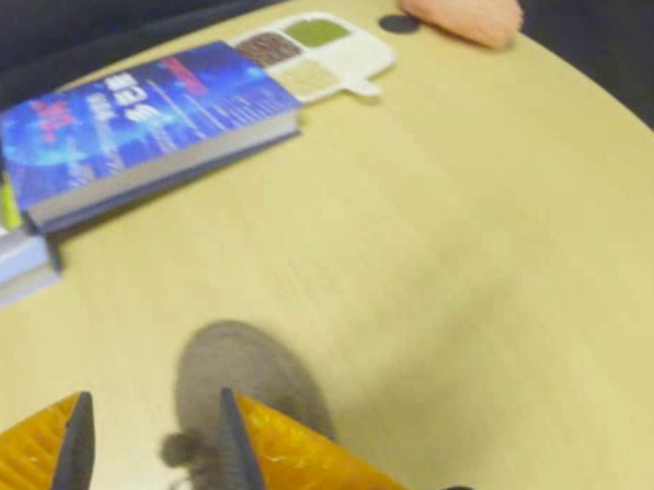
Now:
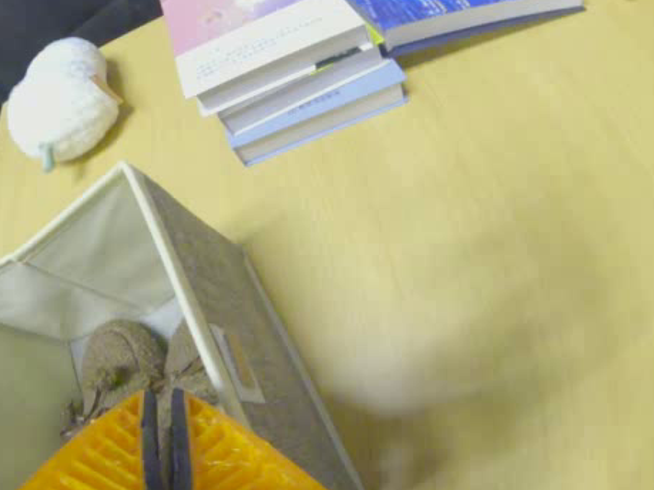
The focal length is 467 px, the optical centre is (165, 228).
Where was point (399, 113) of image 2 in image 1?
[52, 290]
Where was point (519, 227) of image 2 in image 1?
[146, 410]
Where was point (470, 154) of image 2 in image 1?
[107, 332]
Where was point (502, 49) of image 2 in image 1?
[175, 204]
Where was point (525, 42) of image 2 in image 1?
[205, 191]
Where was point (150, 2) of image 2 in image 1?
out of view
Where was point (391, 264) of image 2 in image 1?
hidden
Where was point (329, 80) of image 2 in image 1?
out of view
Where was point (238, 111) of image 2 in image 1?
out of view
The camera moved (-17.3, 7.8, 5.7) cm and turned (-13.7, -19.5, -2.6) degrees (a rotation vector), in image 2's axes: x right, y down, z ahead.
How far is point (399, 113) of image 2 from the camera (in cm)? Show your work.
Match in image 1: (52, 290)
Lens distortion: too large to triangulate
Depth by eye ≈ 37.6 cm
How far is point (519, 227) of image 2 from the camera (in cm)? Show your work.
Match in image 1: (146, 410)
Lens distortion: too large to triangulate
Depth by eye ≈ 28.0 cm
